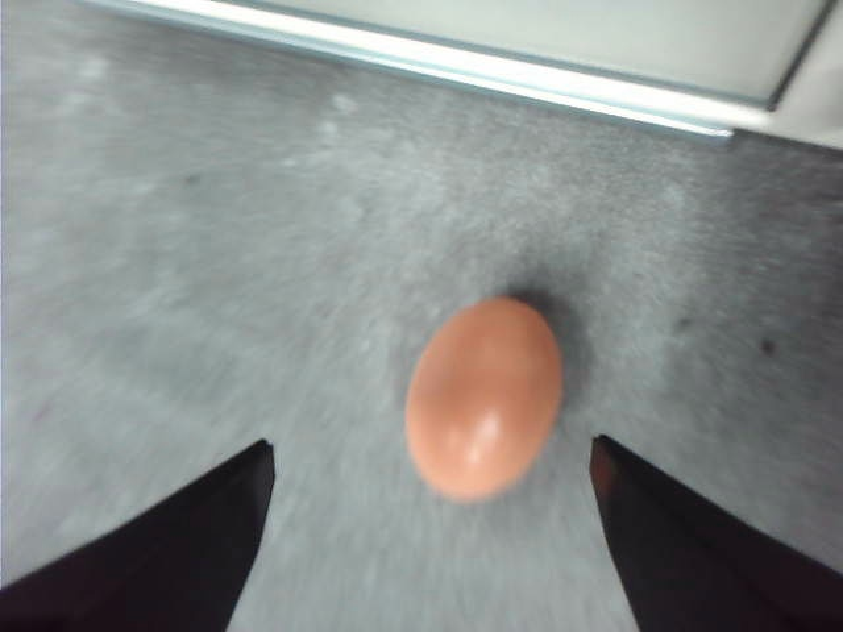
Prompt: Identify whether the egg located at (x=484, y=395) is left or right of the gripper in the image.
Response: Should be right.

